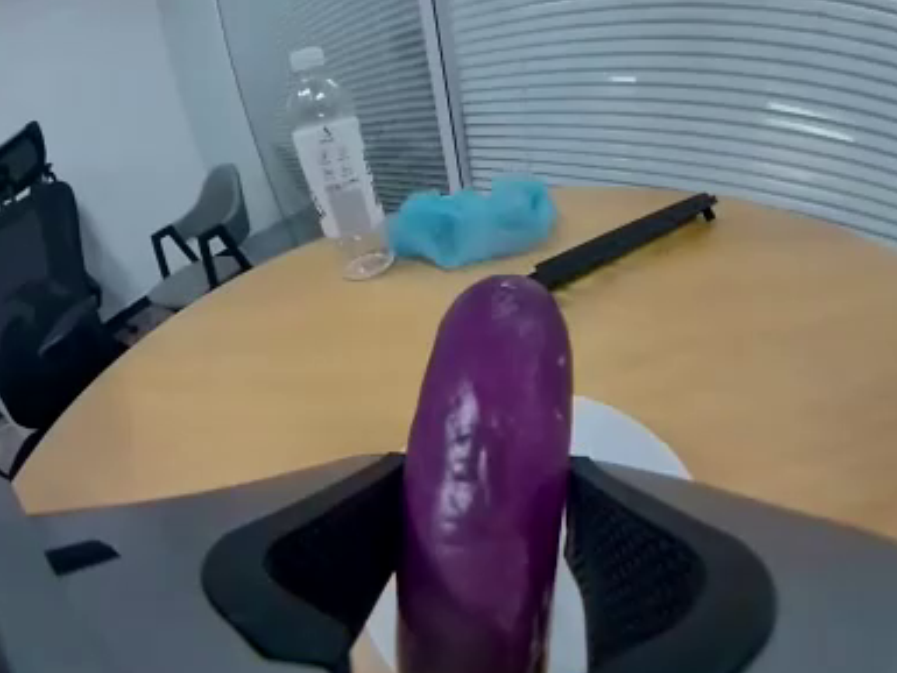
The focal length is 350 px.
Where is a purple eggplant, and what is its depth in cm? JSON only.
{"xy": [488, 513], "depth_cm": 7.4}
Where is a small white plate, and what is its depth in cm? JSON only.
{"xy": [653, 455], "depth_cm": 16.4}
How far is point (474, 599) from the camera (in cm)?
6.7
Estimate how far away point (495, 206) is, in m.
0.39
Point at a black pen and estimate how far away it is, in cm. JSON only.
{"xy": [627, 236], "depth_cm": 33.2}
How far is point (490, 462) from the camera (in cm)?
7.9
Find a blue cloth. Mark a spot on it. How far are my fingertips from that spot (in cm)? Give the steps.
Where the fingertips would meet: pixel (468, 454), depth ≈ 10.7 cm
Blue cloth: pixel (469, 222), depth ≈ 37.8 cm
Forward = object depth − fingertip depth = 37.8 − 10.7 = 27.1 cm
Right of the fingertips ≈ -1.5 cm
Down from the fingertips ≈ -12.5 cm
Straight-line distance = √(forward² + right² + down²) = √(27.1² + (-1.5)² + (-12.5)²) = 29.9 cm
